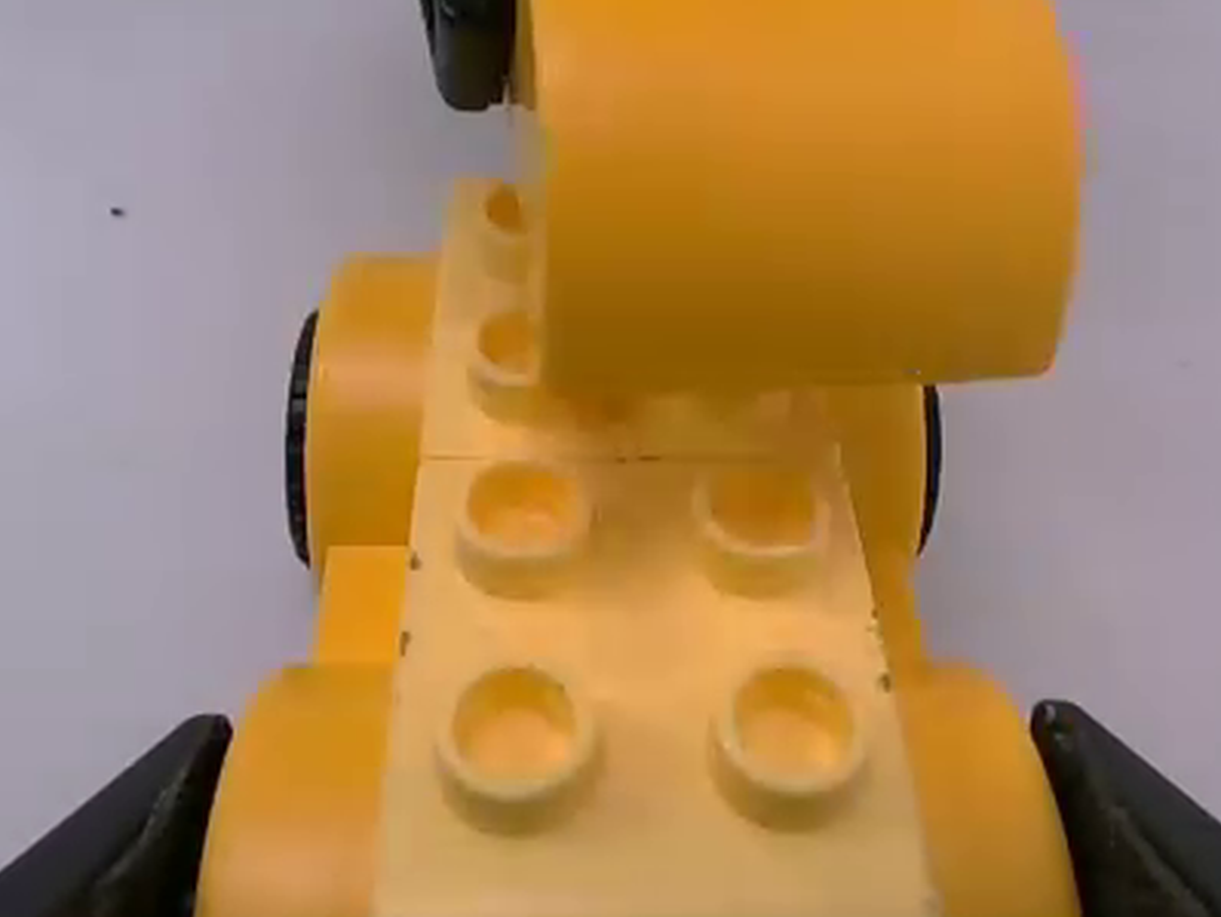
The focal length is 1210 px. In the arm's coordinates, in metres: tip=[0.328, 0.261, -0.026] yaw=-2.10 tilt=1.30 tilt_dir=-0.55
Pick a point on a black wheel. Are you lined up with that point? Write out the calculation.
Black wheel: pixel (296, 449)
Spot straight below the gripper: (638, 780)
Error right in the image ≈ -0.030 m
Error up in the image ≈ 0.026 m
Image right, in the arm's axes = (cos(yaw), sin(yaw)) = (cos(-2.10), sin(-2.10)) = (-0.505, -0.863)
Image up, in the arm's axes = (-sin(yaw), cos(yaw)) = (0.863, -0.505)
Move = error right * image right + error up * image up = -0.030 * (-0.505, -0.863) + 0.026 * (0.863, -0.505) = (0.038, 0.013) m
Target = tip + move = (0.328, 0.261) + (0.038, 0.013) = (0.366, 0.274) m
Distance to move = sqrt(0.038^2 + 0.013^2) = 0.040 m
Lined up (within 0.02 m)? 0.040 >= 0.02, so no
